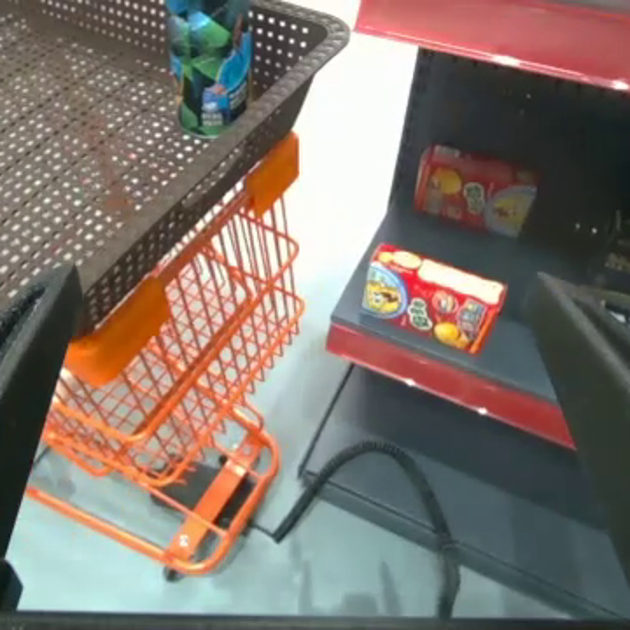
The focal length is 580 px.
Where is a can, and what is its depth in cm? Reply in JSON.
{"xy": [216, 53], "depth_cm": 42.9}
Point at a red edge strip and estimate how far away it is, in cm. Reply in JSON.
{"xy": [531, 413], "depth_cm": 69.2}
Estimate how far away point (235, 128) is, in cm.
38.1
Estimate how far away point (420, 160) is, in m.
0.836
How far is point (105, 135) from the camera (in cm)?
51.7
